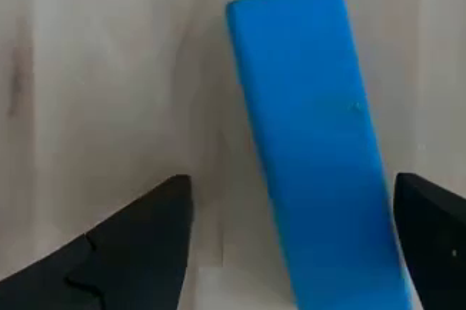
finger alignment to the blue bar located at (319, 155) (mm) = 3 right, then 13 up
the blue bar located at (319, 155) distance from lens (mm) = 99
